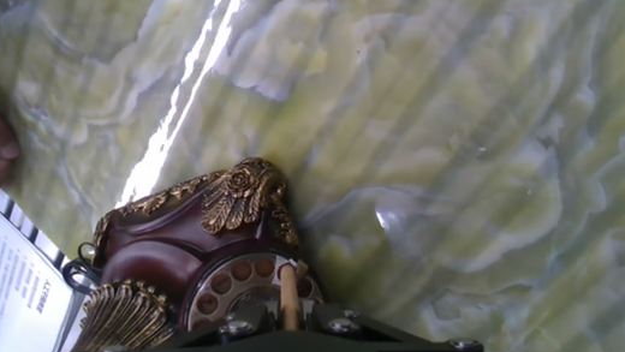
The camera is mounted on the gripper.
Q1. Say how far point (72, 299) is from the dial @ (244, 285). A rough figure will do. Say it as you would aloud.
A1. thirty centimetres

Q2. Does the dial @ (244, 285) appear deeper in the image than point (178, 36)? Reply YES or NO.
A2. NO

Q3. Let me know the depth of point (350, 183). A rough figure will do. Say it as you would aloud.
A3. thirty-seven centimetres

